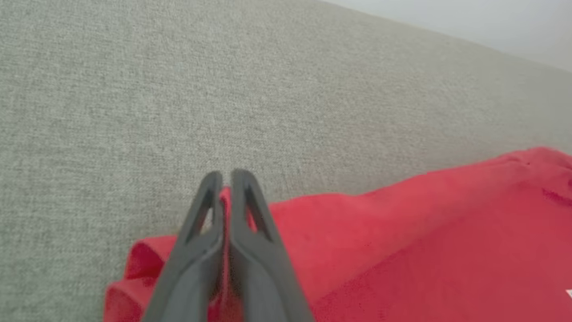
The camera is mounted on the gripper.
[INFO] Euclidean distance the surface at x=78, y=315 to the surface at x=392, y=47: 12 inches
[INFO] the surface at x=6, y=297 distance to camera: 4 inches
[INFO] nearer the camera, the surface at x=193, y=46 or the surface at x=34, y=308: the surface at x=34, y=308
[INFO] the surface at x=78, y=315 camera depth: 4 inches
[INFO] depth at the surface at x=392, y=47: 13 inches
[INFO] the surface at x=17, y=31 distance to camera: 6 inches
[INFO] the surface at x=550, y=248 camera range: 10 inches
